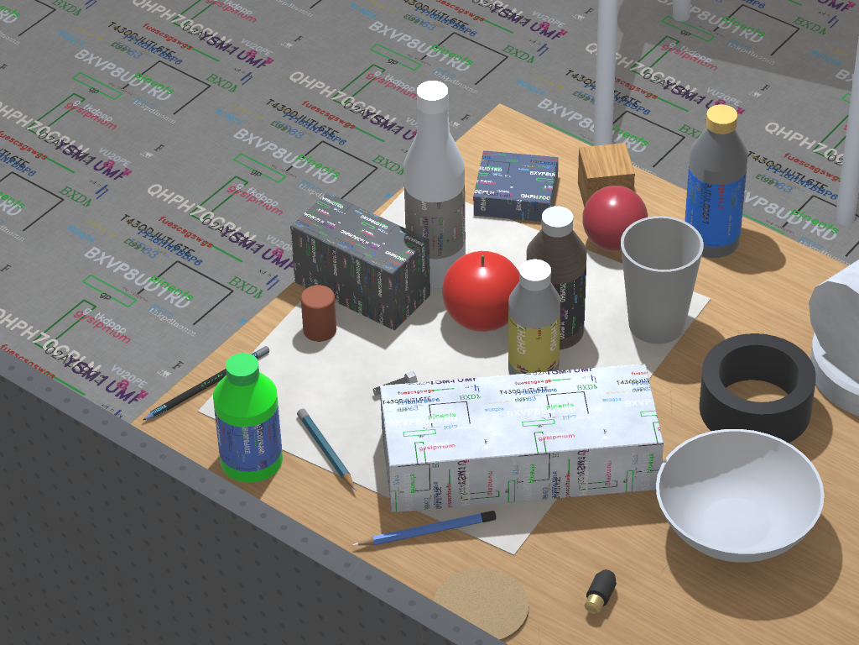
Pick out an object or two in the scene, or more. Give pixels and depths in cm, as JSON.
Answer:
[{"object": "plug", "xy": [600, 591], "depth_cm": 220.0}, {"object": "box", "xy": [515, 186], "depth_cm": 257.9}]

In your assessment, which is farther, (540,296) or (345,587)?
(540,296)

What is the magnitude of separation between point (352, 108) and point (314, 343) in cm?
145.9

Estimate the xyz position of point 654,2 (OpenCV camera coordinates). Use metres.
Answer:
(0.367, -0.521, 4.053)

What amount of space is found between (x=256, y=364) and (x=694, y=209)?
0.514 m

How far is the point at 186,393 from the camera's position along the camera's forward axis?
2401 mm

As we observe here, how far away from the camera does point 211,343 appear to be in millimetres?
3506

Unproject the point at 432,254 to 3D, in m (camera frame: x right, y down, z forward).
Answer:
(0.003, -0.067, 2.479)

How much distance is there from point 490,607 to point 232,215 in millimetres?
1584

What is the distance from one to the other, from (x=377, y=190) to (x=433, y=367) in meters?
1.329

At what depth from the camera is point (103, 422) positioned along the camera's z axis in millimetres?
1788

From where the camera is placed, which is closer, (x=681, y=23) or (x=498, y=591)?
(x=498, y=591)

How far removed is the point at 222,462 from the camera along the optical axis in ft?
7.637

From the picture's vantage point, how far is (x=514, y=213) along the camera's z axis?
2.577m

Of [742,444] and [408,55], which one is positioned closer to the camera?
[742,444]

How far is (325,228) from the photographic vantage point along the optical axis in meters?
2.462

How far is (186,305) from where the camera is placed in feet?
11.687

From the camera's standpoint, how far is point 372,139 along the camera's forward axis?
3.818 metres
